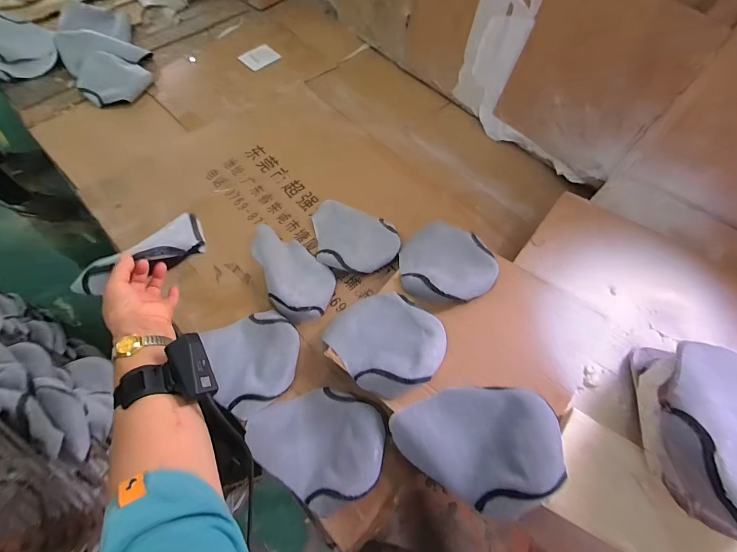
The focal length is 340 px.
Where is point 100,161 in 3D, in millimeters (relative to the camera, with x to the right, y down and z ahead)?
(-796, -340, 1015)

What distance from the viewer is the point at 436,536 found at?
43.06 inches

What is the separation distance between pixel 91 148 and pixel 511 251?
4.173ft

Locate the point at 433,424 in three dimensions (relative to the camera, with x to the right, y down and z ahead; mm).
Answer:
(120, 275, 633)

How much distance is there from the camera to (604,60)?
0.892 m

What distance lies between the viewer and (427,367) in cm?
64.2

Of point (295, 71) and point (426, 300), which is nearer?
point (426, 300)

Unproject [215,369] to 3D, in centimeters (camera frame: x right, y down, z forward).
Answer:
(-34.3, 21.0, 76.4)

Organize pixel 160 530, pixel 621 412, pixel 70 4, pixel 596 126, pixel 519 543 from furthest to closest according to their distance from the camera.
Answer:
pixel 70 4, pixel 519 543, pixel 596 126, pixel 621 412, pixel 160 530

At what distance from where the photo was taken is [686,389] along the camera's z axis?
0.508m

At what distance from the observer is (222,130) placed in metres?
1.129

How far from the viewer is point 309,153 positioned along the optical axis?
1077 millimetres

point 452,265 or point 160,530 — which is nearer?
point 160,530

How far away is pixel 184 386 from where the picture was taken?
0.353 m

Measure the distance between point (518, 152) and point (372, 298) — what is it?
0.769m

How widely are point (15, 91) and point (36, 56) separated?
0.464 feet

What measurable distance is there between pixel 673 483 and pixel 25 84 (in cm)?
196.8

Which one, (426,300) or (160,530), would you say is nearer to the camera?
(160,530)

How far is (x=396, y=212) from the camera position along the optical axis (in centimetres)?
102.0

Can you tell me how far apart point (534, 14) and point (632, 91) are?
0.332 m

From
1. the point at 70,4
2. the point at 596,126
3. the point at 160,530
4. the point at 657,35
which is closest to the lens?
the point at 160,530

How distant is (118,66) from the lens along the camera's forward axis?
3.903 feet

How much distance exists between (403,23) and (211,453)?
1.435 m
